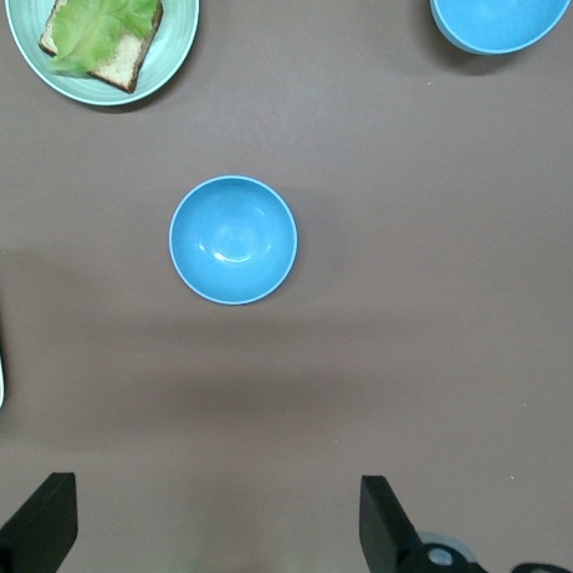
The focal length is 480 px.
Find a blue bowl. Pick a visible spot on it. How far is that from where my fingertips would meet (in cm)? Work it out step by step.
Where the fingertips would meet: pixel (221, 485), depth ≈ 16.4 cm
Blue bowl: pixel (233, 240), depth ≈ 54.5 cm
Forward = object depth − fingertip depth = 54.5 − 16.4 = 38.1 cm
Right of the fingertips ≈ -1.0 cm
Down from the fingertips ≈ -13.4 cm
Distance = √(forward² + right² + down²) = √(38.1² + (-1.0)² + (-13.4)²) = 40.4 cm
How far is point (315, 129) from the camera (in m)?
0.527
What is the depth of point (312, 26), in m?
0.505
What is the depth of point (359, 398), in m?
0.591
